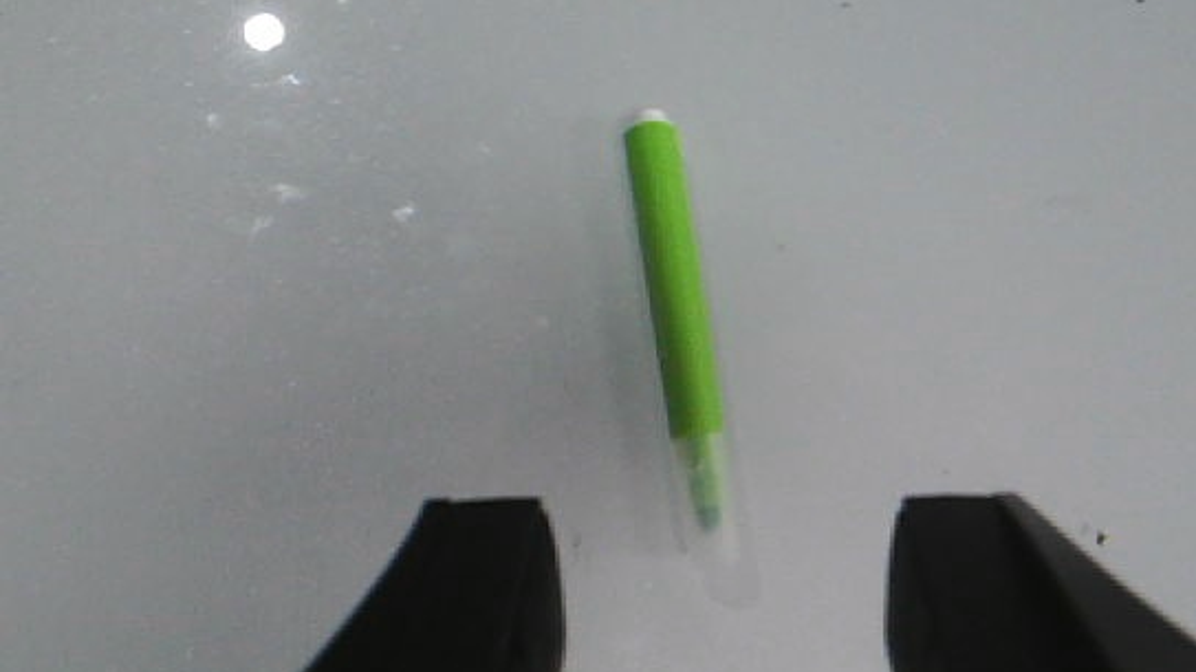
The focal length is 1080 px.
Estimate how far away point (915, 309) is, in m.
0.330
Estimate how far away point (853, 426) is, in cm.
32.0
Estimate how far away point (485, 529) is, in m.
0.105
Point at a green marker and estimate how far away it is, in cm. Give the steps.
Location: (653, 144)
Opposite edges: (648, 110), (715, 535)
Size in the image = sqrt((715 - 648)^2 + (535 - 110)^2) = 430 px
True size ≈ 13.0 cm
Distance from the camera = focal length * true size / size in the image = 1080 * 13.0 / 430 = 32.7 cm
